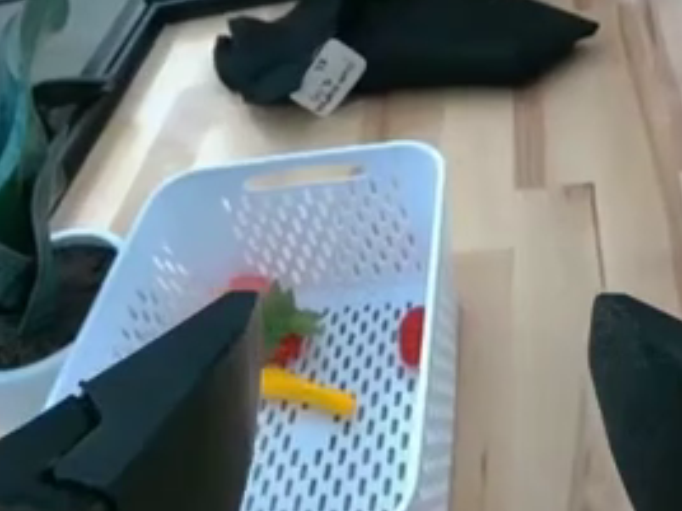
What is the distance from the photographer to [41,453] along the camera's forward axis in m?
0.066

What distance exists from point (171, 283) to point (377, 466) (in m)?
0.148

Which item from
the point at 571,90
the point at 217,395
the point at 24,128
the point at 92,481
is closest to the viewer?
the point at 92,481

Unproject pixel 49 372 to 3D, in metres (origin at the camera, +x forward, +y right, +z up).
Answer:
(0.423, -0.147, -0.058)

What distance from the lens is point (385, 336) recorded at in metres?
0.467

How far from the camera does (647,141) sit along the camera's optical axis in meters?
0.543

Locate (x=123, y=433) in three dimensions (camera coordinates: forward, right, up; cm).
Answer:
(6.9, -1.8, -1.4)

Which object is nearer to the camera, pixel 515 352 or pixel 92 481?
pixel 92 481

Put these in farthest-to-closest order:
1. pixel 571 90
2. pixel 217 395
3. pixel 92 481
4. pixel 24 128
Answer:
pixel 571 90
pixel 24 128
pixel 217 395
pixel 92 481

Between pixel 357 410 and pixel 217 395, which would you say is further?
pixel 357 410

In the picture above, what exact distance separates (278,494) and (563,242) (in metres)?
0.223

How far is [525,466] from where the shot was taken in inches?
15.77

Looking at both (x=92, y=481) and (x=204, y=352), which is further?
(x=204, y=352)

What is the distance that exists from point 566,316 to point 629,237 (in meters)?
0.069

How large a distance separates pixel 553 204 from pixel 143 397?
0.474 meters

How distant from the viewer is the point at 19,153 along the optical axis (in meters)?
0.381

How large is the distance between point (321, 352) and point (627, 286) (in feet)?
0.569

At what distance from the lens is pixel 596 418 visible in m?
0.407

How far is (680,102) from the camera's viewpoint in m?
0.565

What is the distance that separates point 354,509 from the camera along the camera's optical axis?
395 millimetres

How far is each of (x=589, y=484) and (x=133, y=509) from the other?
1.173 ft

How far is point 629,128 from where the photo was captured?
1.835ft

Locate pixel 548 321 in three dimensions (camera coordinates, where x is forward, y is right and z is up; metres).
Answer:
(0.458, 0.115, -0.036)
